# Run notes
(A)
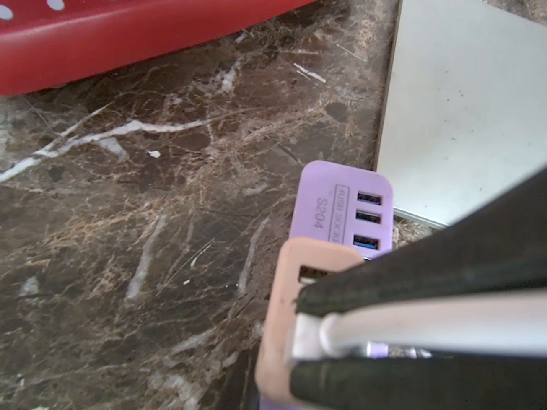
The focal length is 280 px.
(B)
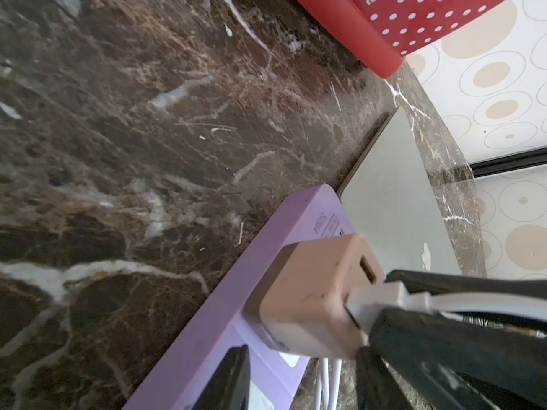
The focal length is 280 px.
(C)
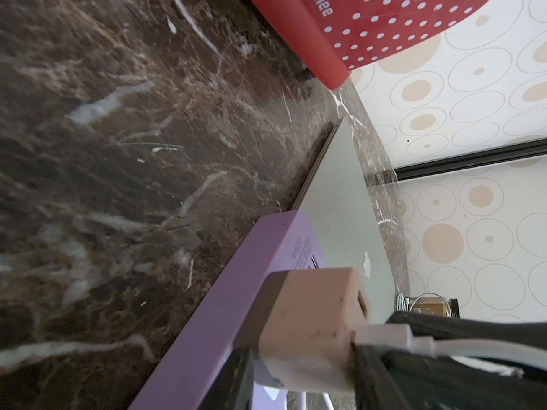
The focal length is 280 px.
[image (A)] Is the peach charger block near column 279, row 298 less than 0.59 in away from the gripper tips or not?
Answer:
No
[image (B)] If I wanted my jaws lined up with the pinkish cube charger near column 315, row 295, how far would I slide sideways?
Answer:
Right by 0.2 in
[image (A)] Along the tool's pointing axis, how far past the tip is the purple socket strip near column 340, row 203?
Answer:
2.4 in
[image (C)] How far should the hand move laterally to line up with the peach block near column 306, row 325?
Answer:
Right by 0.1 in
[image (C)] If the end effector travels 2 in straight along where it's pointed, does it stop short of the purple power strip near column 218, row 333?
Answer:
No
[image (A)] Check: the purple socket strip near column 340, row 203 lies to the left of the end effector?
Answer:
No
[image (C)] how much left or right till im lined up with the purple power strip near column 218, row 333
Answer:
Left by 1.3 in
